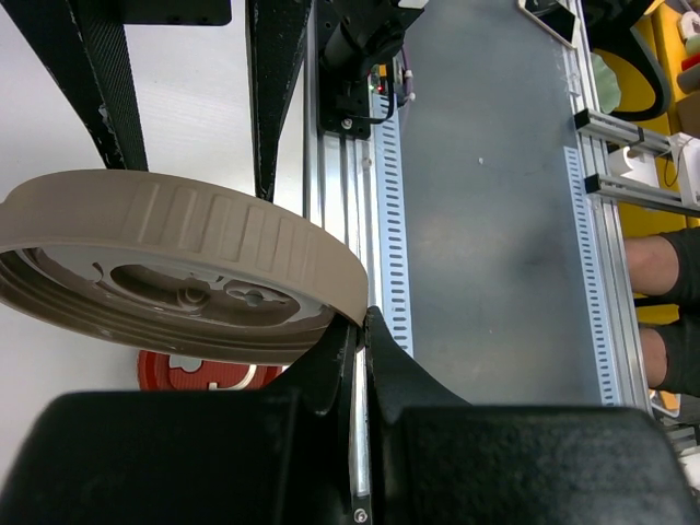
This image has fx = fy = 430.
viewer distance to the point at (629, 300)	72.8 centimetres.
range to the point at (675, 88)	190.5 centimetres.
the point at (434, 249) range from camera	55.7 centimetres.
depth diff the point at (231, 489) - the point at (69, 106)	-36.6 centimetres.
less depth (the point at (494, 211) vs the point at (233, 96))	The point at (233, 96).
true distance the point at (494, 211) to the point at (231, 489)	63.6 centimetres.
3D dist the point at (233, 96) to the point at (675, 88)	221.4 centimetres.
